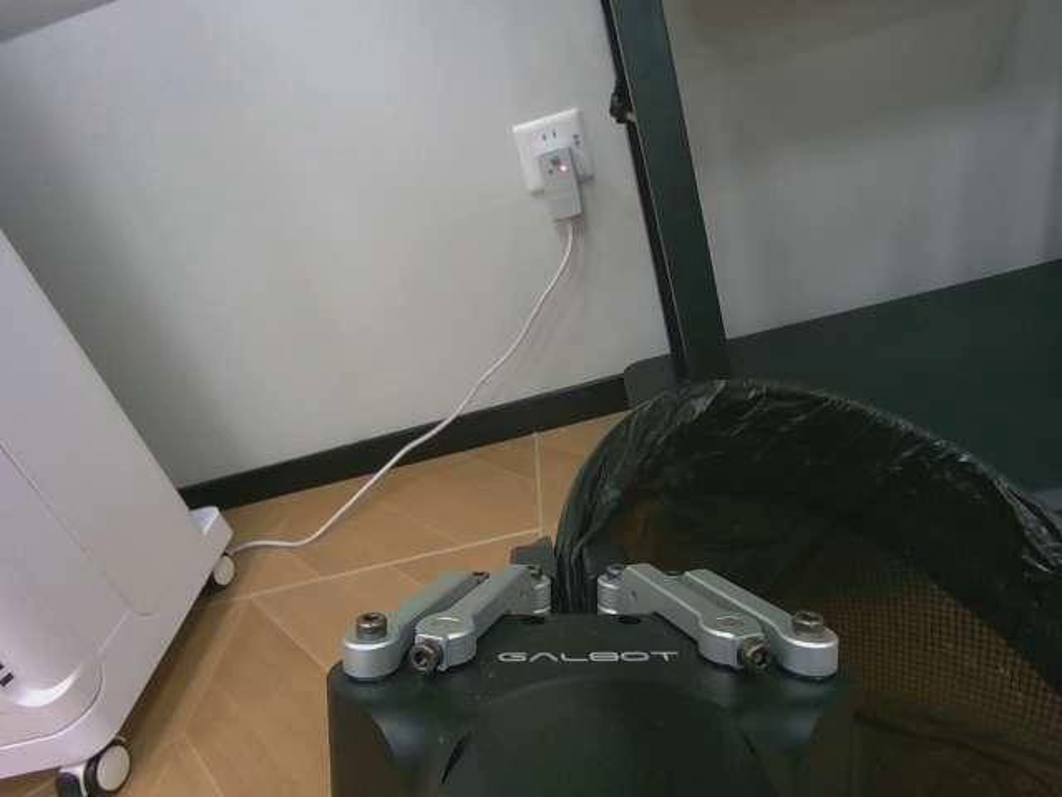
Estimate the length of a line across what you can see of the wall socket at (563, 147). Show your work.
True size ≈ 8.7 cm
Opposite edges: (519, 159), (587, 142)
Size in pixels = √((587 − 519)² + (159 − 142)²) = 70 px
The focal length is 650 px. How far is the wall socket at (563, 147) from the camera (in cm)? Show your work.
Depth = focal length × true size / size in pixels = 650 × 8.7 / 70 = 80.8 cm
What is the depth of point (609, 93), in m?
0.794
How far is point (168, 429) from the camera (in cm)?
101.7
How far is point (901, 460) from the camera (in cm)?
28.3
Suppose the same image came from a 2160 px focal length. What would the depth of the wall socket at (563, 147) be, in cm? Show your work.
Depth = focal length × true size / size in pixels = 2160 × 8.7 / 70 = 268.5 cm
